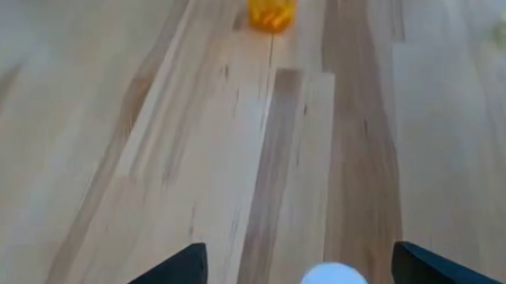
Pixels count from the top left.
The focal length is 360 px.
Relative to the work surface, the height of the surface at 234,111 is 0.000 m.
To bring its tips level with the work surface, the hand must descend 0.081 m.
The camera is 0.184 m above the work surface.
